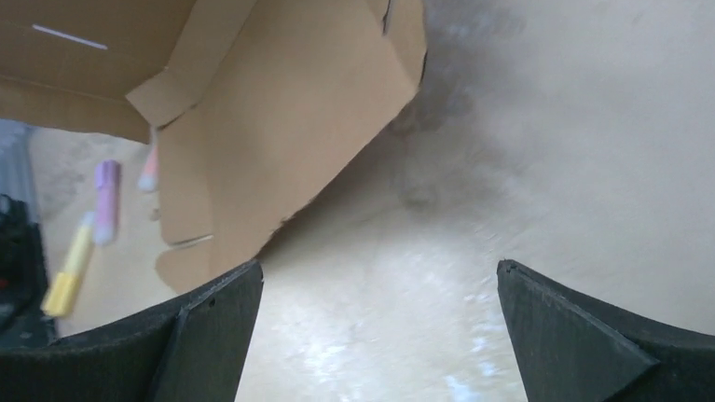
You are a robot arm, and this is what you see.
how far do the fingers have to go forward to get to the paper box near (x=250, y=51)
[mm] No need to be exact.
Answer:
280
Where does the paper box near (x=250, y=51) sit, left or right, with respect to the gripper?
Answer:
left
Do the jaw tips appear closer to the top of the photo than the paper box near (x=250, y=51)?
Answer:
no
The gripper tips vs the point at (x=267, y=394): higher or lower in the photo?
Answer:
higher
